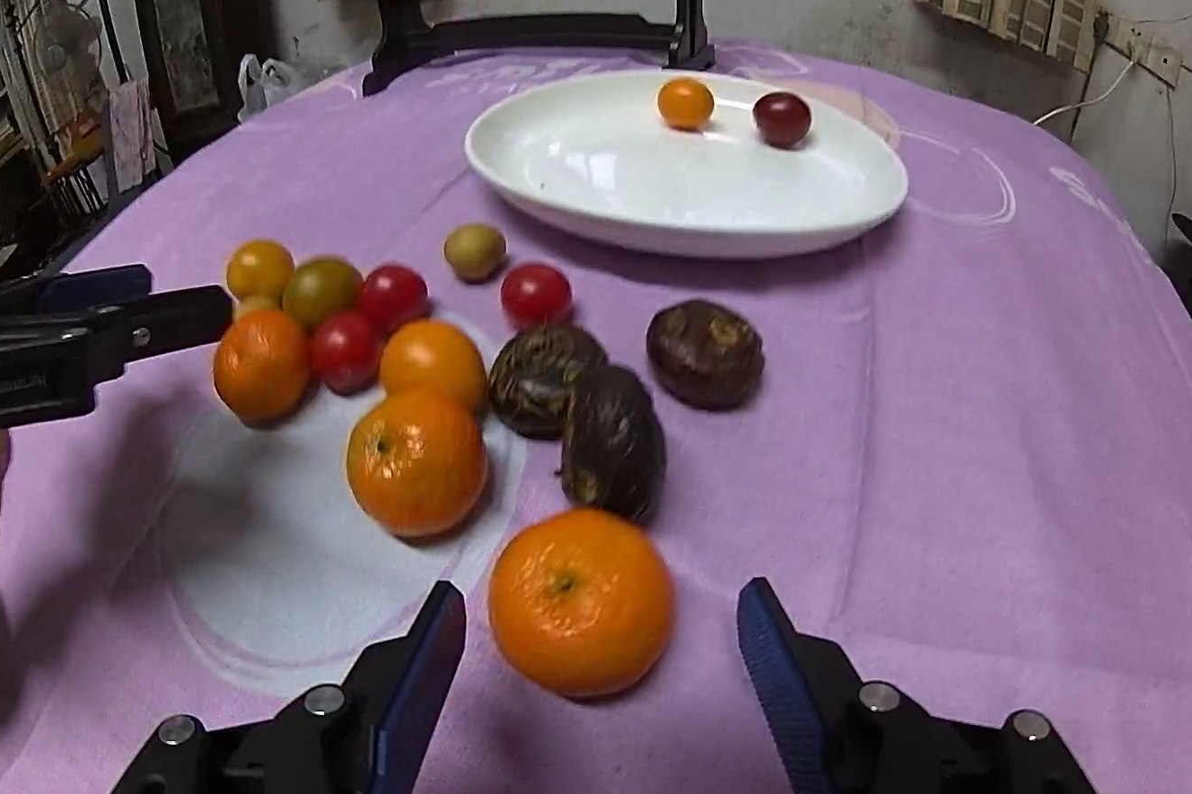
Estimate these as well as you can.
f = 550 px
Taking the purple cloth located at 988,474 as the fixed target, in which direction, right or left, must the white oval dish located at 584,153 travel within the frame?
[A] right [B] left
[A]
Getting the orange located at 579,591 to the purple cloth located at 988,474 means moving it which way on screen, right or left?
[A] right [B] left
[A]
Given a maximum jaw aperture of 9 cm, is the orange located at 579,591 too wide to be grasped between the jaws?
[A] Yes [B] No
[B]
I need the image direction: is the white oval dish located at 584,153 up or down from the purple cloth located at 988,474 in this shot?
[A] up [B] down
[A]
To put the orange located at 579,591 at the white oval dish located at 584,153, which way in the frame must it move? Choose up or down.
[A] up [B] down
[A]
